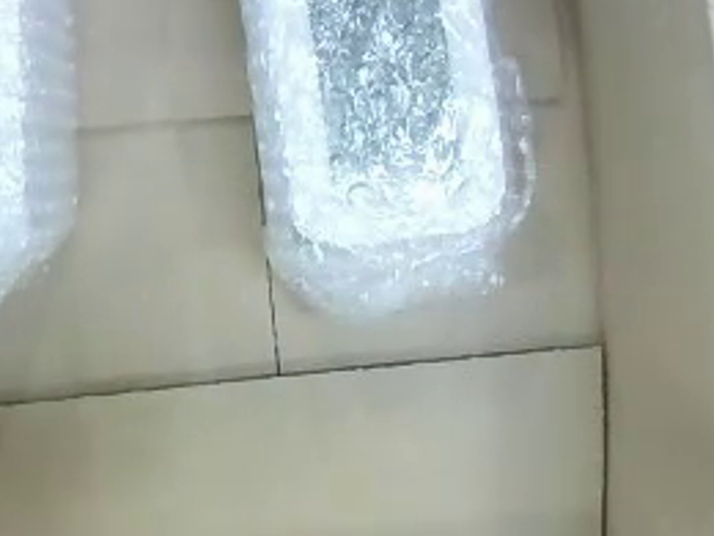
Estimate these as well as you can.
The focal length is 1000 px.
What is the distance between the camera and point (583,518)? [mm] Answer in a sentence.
The camera is 396 mm from point (583,518).
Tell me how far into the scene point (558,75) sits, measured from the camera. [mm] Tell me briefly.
Around 372 mm.
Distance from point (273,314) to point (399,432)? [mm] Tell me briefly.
About 67 mm, straight-line.
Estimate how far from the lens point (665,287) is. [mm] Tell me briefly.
Around 330 mm.
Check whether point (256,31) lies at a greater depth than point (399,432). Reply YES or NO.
NO
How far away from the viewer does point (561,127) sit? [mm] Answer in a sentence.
That's 375 mm.
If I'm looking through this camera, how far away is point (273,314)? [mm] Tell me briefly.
Somewhere near 368 mm.
